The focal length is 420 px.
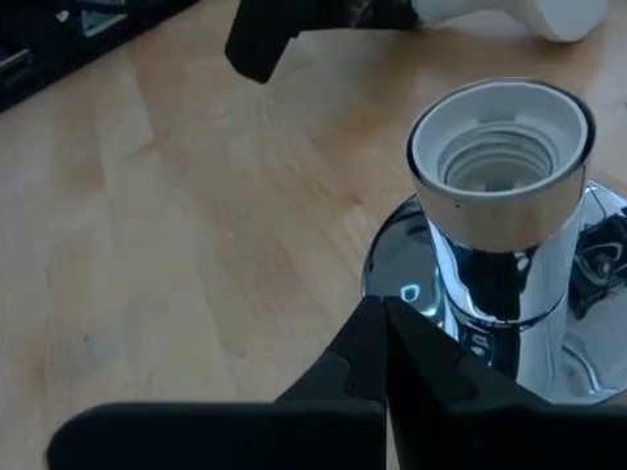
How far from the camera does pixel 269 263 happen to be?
21.2 centimetres

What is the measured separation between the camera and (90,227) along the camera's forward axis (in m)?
0.288

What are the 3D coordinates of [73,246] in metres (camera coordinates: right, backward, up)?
(-0.152, -0.281, -0.007)

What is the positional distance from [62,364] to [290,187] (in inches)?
5.75

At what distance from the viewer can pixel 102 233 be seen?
0.914 feet

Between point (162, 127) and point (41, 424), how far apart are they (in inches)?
8.78

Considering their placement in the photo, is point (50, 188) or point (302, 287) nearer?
point (302, 287)

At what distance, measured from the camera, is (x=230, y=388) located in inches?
6.91

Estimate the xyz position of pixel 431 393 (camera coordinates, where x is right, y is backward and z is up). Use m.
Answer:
(0.018, -0.062, -0.024)

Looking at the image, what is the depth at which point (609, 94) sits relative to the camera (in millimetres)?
201

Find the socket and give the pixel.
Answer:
(502, 165)

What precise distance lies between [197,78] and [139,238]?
0.590 feet

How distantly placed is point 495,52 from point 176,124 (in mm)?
234

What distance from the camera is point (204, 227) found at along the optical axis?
0.247m

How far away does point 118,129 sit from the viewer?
36.8 cm

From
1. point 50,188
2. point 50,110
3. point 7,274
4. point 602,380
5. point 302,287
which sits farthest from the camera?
point 50,110

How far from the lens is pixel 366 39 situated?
1.051ft

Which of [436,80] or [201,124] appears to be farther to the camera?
[201,124]
